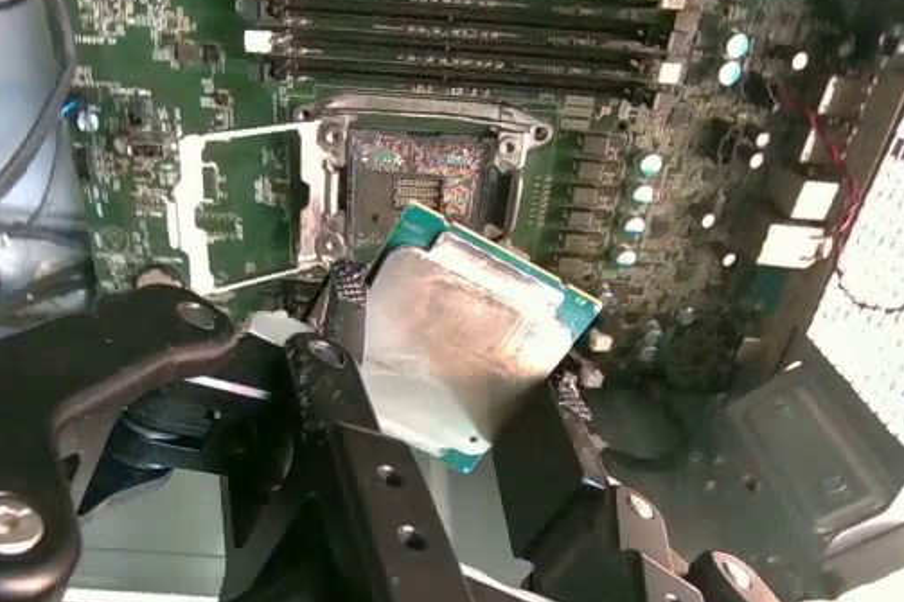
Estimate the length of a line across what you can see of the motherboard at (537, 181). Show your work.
Actual span: about 30.0 cm
Opposite edges: (81, 181), (836, 181)
Apparent span = 836 - 81 = 755 px
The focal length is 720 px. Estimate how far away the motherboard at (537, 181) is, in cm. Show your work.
Depth = focal length * actual span / apparent span = 720 * 30.0 / 755 = 28.6 cm
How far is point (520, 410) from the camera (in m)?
0.15
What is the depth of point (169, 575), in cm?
24.4
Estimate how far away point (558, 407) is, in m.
0.14
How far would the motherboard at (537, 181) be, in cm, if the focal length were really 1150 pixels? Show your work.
Depth = focal length * actual span / apparent span = 1150 * 30.0 / 755 = 45.7 cm
